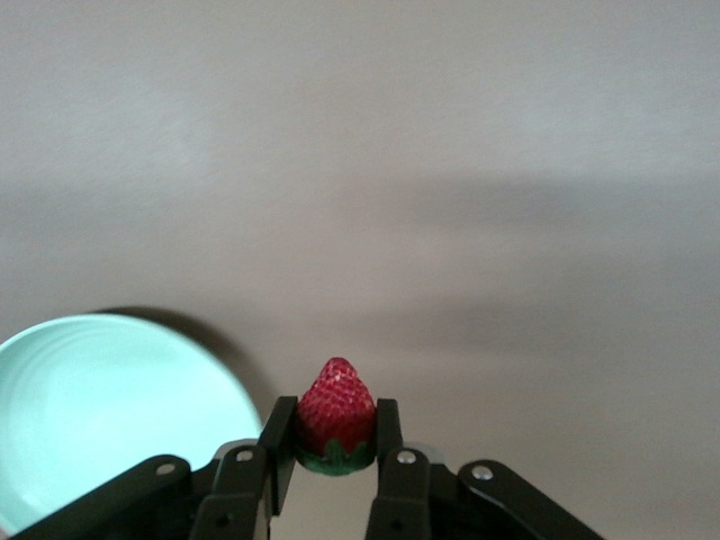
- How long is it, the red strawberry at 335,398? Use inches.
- 1.5 in.
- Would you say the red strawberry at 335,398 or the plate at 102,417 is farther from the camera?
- The plate.
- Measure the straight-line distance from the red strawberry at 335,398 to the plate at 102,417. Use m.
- 0.246 m.
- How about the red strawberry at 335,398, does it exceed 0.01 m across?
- Yes.
